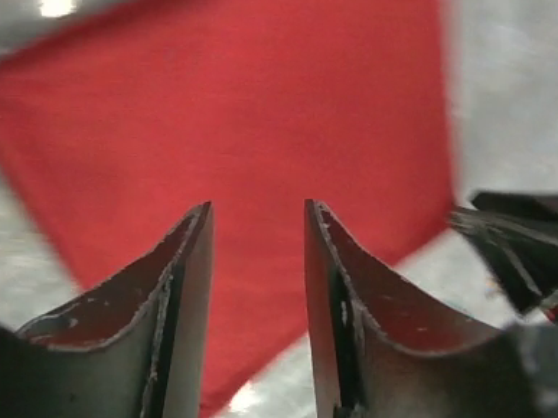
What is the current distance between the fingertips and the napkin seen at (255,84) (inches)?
5.2
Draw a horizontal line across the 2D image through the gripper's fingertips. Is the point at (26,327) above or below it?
below
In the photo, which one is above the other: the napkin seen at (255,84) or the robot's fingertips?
the napkin seen at (255,84)
